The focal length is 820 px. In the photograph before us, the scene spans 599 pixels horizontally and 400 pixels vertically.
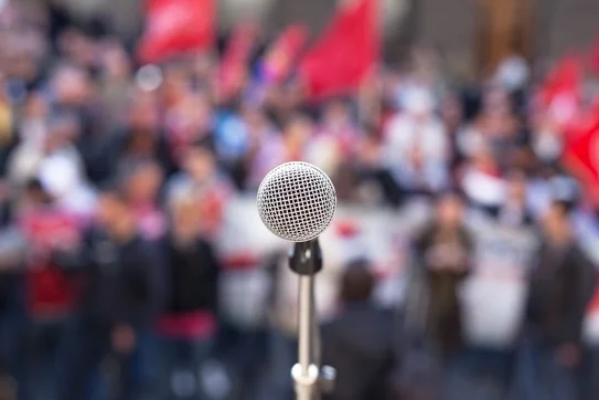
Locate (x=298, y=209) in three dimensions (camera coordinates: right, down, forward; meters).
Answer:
(0.00, 0.02, 1.94)

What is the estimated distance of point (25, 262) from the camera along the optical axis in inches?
231

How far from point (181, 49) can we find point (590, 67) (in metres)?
12.6

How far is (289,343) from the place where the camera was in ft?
22.1

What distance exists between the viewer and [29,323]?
6.14 m

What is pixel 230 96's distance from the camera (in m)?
10.6

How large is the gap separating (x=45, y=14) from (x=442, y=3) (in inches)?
369

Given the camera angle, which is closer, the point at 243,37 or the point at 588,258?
the point at 588,258

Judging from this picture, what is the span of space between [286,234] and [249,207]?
5.30 meters

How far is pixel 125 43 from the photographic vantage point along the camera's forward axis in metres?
15.3

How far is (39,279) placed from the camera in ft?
19.2

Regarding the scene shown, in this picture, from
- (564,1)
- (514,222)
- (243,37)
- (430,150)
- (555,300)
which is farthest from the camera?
(564,1)

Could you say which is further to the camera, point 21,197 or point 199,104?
point 199,104

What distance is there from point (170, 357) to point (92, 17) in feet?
38.4

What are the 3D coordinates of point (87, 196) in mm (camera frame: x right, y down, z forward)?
(-1807, -33, 6975)

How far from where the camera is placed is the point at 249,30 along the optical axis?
16519mm

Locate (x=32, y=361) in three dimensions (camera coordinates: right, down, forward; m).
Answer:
(-2.15, 1.30, 6.57)

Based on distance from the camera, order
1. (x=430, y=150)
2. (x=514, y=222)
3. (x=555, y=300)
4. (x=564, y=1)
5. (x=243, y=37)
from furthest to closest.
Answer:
(x=564, y=1) → (x=243, y=37) → (x=430, y=150) → (x=514, y=222) → (x=555, y=300)

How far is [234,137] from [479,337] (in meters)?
3.59

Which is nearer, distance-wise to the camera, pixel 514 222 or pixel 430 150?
pixel 514 222

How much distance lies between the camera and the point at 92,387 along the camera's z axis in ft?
19.5

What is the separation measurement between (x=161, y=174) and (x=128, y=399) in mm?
1983

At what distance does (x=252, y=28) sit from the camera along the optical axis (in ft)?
60.1
